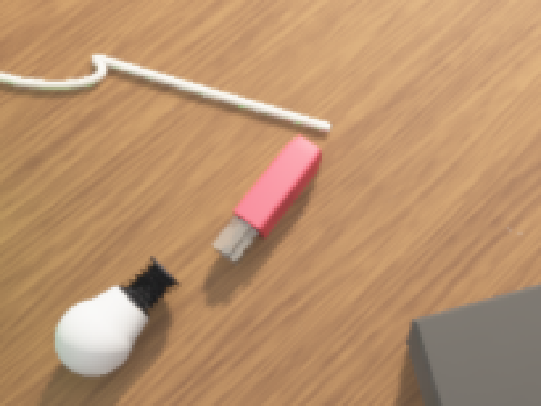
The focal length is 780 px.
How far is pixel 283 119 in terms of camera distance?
1.110 feet

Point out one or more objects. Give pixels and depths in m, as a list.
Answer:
- block (497, 375): 0.245 m
- plug (270, 199): 0.311 m
- bulb (109, 322): 0.292 m

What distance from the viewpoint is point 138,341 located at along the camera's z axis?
31.3 centimetres

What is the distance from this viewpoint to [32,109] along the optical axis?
0.35 meters

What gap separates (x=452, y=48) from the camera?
34.0cm

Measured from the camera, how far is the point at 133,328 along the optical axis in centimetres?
29.7
